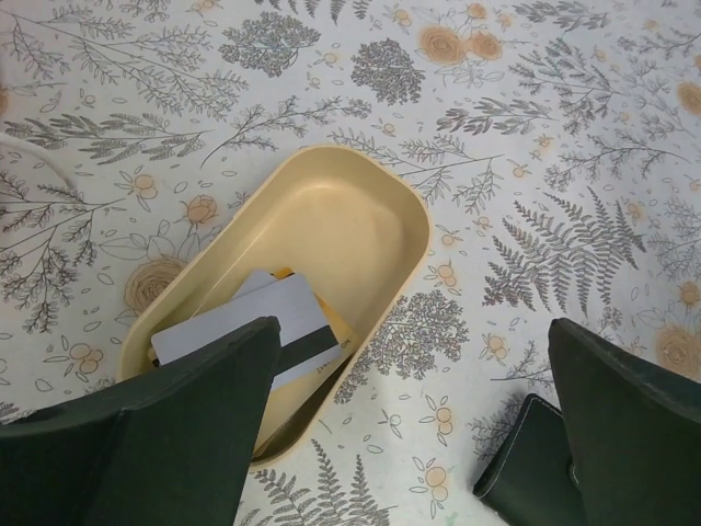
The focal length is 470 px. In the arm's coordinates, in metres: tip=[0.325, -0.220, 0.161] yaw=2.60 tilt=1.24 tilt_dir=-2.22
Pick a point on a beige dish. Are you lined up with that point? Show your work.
Beige dish: pixel (331, 221)
Spot straight below the gripper: (349, 381)
Offset right in the image ~ -0.018 m
Offset up in the image ~ 0.101 m
Image right, in the arm's axes = (cos(yaw), sin(yaw)) = (cos(2.60), sin(2.60)) = (-0.857, 0.516)
Image up, in the arm's axes = (-sin(yaw), cos(yaw)) = (-0.516, -0.857)
Move = offset right * image right + offset up * image up = -0.018 * (-0.857, 0.516) + 0.101 * (-0.516, -0.857) = (-0.037, -0.096) m
Goal = tip + move = (0.325, -0.220) + (-0.037, -0.096) = (0.288, -0.316) m
Length of the move = sqrt((-0.037)**2 + (-0.096)**2) = 0.103 m
Lined up (within 0.02 m)? 0.103 >= 0.02, so no
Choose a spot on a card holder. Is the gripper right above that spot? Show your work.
Card holder: pixel (524, 487)
Spot straight below the gripper: (349, 381)
Offset right in the image ~ 0.104 m
Offset up in the image ~ -0.061 m
Image right, in the arm's axes = (cos(yaw), sin(yaw)) = (cos(2.60), sin(2.60)) = (-0.857, 0.516)
Image up, in the arm's axes = (-sin(yaw), cos(yaw)) = (-0.516, -0.857)
Move = offset right * image right + offset up * image up = 0.104 * (-0.857, 0.516) + (-0.061) * (-0.516, -0.857) = (-0.058, 0.106) m
Goal = tip + move = (0.325, -0.220) + (-0.058, 0.106) = (0.267, -0.114) m
Length of the move = sqrt((-0.058)**2 + 0.106**2) = 0.121 m
Lined up (within 0.02 m)? 0.121 >= 0.02, so no
